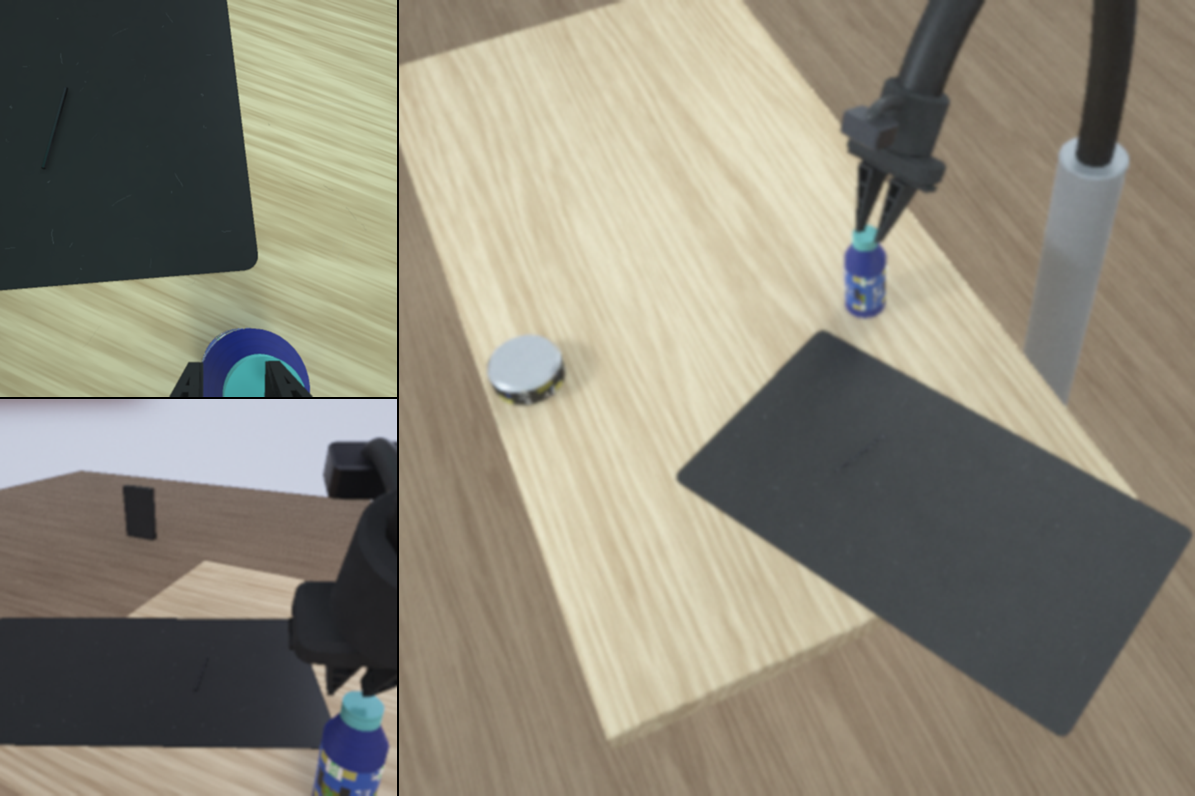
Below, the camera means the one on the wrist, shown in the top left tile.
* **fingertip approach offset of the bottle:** 0.8 centimetres
